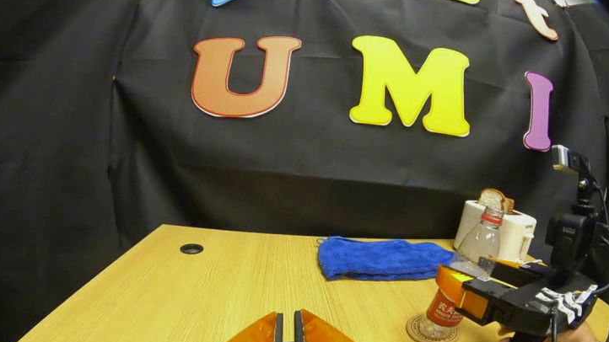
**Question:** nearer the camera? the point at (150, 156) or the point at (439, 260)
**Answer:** the point at (439, 260)

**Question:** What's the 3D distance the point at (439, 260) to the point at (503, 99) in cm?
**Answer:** 57.0cm

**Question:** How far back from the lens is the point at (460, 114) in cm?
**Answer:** 62.7cm

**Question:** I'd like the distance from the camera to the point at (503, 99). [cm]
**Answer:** 60.5cm

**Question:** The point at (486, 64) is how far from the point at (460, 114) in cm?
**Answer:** 24.1cm

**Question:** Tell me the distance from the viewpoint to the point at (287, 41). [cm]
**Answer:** 67.7cm

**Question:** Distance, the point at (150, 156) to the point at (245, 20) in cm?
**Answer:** 53.3cm

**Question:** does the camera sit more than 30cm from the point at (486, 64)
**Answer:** yep

